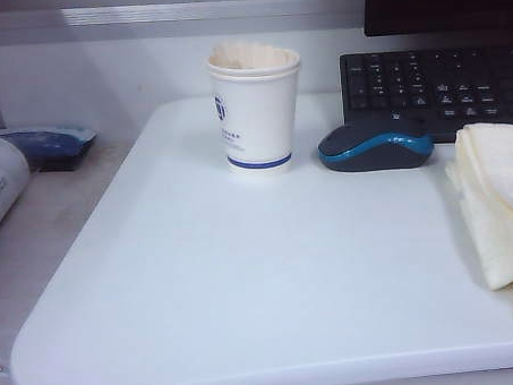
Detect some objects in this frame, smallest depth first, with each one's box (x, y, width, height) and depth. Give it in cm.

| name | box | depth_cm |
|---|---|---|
| white paper cup | [207, 42, 93, 131] | 39.1 |
| black blue computer mouse | [318, 113, 116, 59] | 42.6 |

